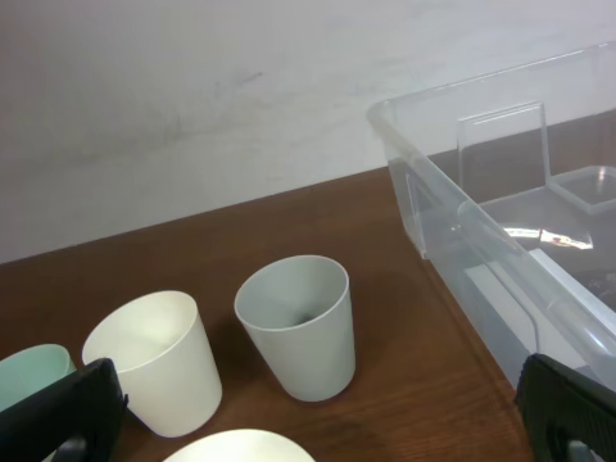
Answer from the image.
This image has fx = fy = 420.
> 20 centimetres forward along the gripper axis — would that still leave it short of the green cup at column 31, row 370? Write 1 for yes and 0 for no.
0
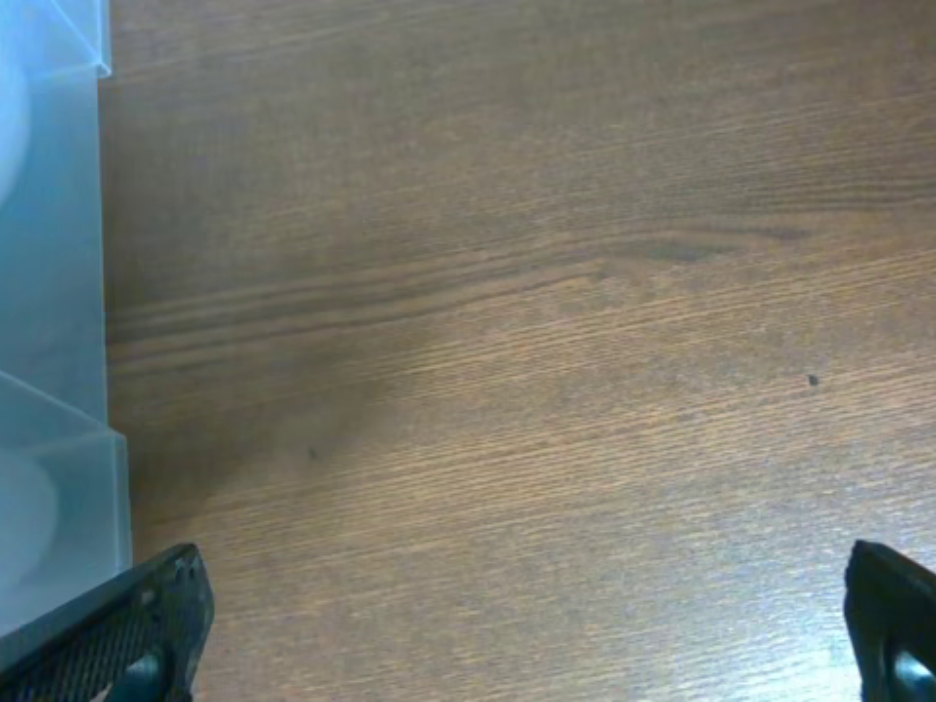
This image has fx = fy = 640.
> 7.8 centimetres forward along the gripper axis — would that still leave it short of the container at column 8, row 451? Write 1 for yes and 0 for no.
1
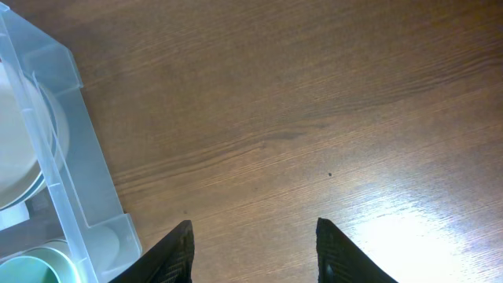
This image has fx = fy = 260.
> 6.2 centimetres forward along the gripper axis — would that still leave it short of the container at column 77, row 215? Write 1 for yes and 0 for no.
1
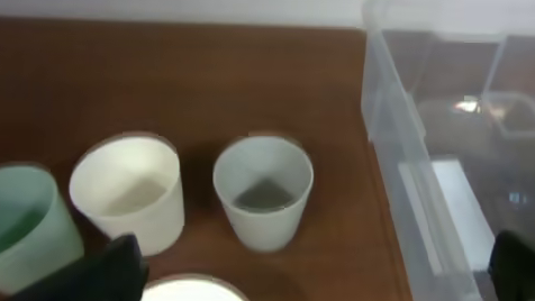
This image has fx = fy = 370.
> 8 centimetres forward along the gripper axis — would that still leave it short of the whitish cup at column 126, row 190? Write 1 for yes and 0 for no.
1
